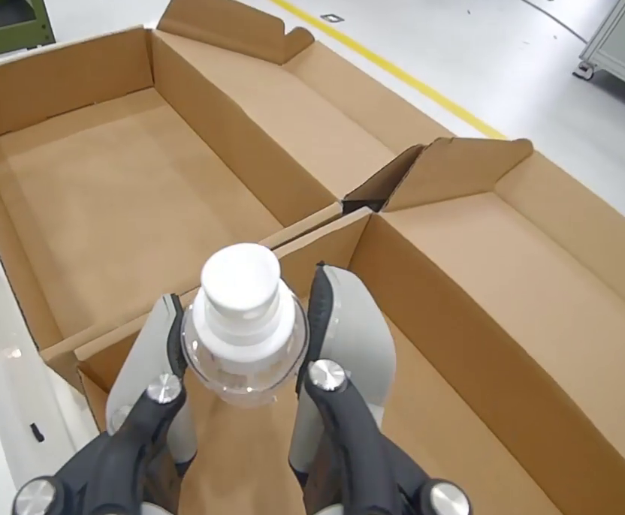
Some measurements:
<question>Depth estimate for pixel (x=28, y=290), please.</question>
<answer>about 21 cm</answer>
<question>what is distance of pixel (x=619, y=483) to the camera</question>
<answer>about 19 cm</answer>
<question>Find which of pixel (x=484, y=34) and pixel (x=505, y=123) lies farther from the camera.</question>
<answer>pixel (x=484, y=34)</answer>
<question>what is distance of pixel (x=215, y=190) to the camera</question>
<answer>about 34 cm</answer>
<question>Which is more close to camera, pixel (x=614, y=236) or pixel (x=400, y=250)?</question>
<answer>pixel (x=400, y=250)</answer>
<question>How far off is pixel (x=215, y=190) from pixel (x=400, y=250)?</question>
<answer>about 18 cm</answer>
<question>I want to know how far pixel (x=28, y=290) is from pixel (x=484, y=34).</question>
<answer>about 291 cm</answer>
